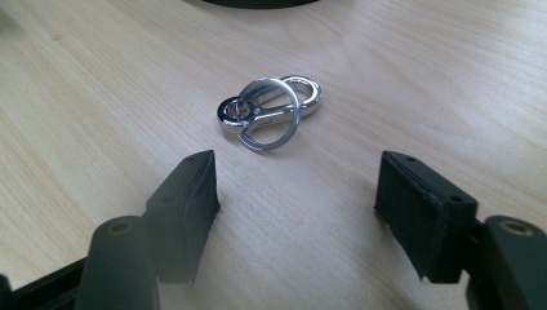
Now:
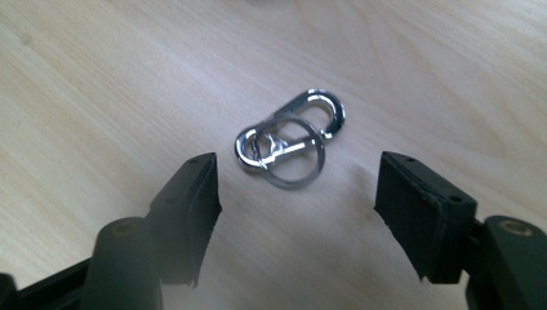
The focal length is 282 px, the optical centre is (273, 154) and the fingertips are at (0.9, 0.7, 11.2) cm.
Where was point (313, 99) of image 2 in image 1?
[292, 81]
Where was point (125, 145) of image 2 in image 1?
[118, 112]
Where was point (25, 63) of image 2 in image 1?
[48, 52]
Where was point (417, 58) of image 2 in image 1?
[385, 63]
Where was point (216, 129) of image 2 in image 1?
[203, 105]
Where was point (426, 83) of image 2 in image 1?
[395, 80]
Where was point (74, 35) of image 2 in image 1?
[97, 36]
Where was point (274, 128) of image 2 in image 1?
[255, 100]
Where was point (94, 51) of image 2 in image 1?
[111, 46]
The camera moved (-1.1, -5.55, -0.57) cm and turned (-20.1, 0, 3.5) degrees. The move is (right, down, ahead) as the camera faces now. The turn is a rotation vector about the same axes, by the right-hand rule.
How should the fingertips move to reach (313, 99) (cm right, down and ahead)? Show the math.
In image 1: (292, 81)
Lens distortion: small
Corrected for the turn = (292, 81) rotated by (20.1, 0, -3.5) degrees = (287, -42)
Disparity in y = -42 − 99 = -141 px
Pixels from centre = -42 − 154 = -196 px
Depth = (focal length × move down − pixels from centre × move ahead) ÷ disparity = (282 × (-5.55) − (-196) × (-0.57)) ÷ (-141) = (-1565.1 − 111.72) ÷ (-141) = -1676.82 ÷ (-141) = 11.9 cm
Right of the camera = (x − centre x) × depth ÷ focal length = (313 − 273) × 11.9 ÷ 282 = 1.7 cm
Down from the camera = (y − centre y) × depth ÷ focal length = (99 − 154) × 11.9 ÷ 282 = -2.3 cm
From the fingertips = (right, down, depth) − fingertips = (1.7, -2.3, 11.9) − (0.9, 0.7, 11.2) = (0.8, -3.0, 0.7) cm
Would the fingertips close on that exact spot? no
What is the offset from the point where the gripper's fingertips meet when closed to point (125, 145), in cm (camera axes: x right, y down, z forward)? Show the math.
In image 1: (118, 112)
Lens distortion: small
Corrected for the turn = (118, 112) rotated by (20.1, 0, -3.5) degrees = (94, 12)
Disparity in y = 12 − 145 = -133 px
Pixels from centre = 12 − 154 = -142 px
Depth = (focal length × move down − pixels from centre × move ahead) ÷ disparity = (282 × (-5.55) − (-142) × (-0.57)) ÷ (-133) = (-1565.1 − 80.94) ÷ (-133) = -1646.04 ÷ (-133) = 12.4 cm
Right of the camera = (x − centre x) × depth ÷ focal length = (125 − 273) × 12.4 ÷ 282 = -6.5 cm
Down from the camera = (y − centre y) × depth ÷ focal length = (145 − 154) × 12.4 ÷ 282 = -0.4 cm
From the fingertips = (right, down, depth) − fingertips = (-6.5, -0.4, 12.4) − (0.9, 0.7, 11.2) = (-7.4, -1.1, 1.2) cm
Would the fingertips close on that exact spot? no
